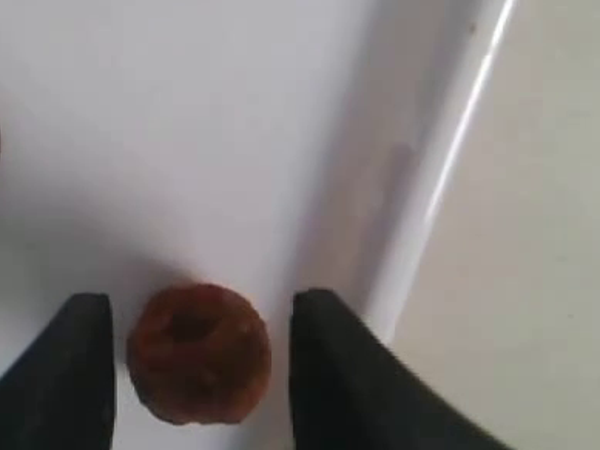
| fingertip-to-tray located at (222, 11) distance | 2.3 inches. |
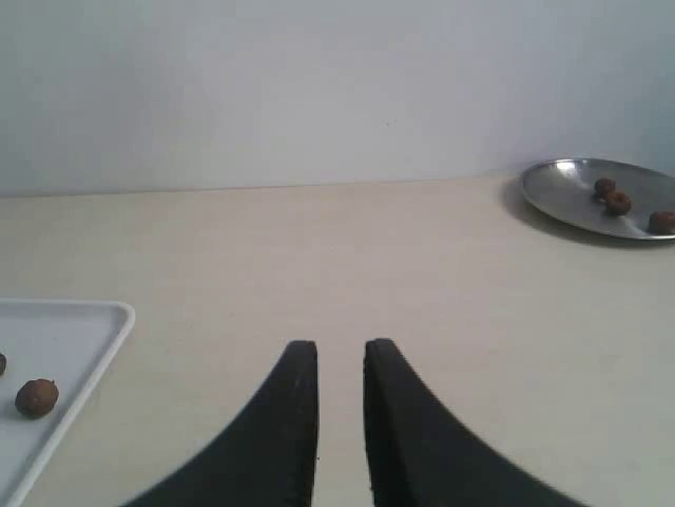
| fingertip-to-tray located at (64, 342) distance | 14.9 inches. |
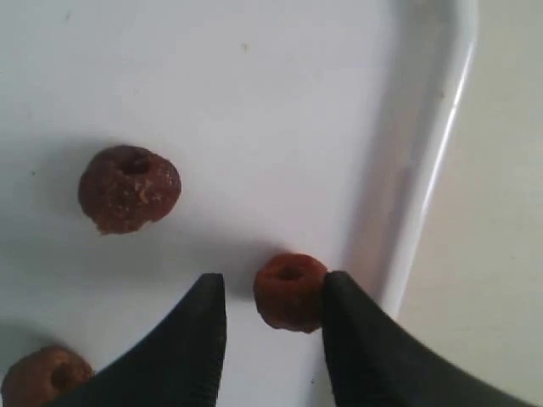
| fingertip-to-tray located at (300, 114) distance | 2.3 inches. |
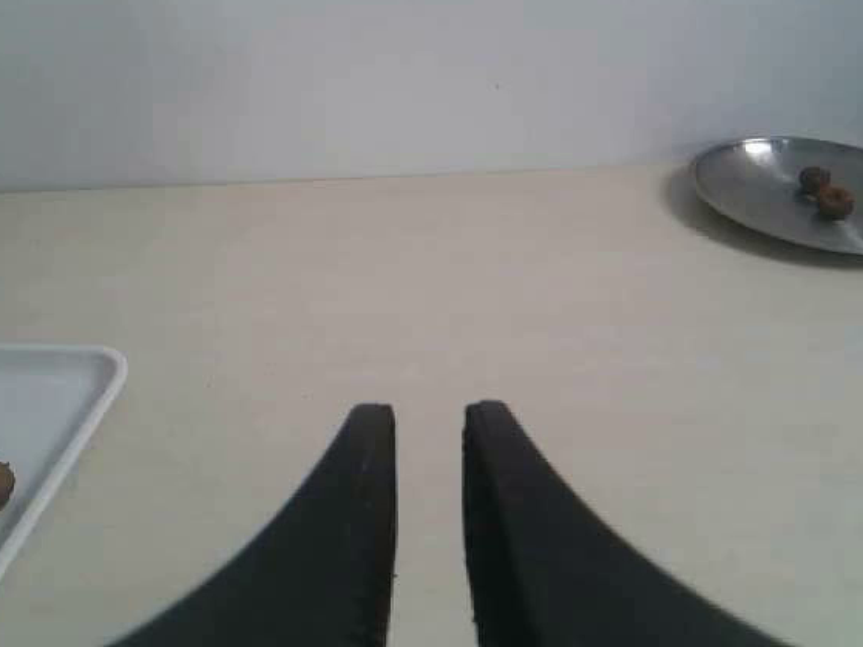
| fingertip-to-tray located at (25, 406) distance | 14.9 inches. |
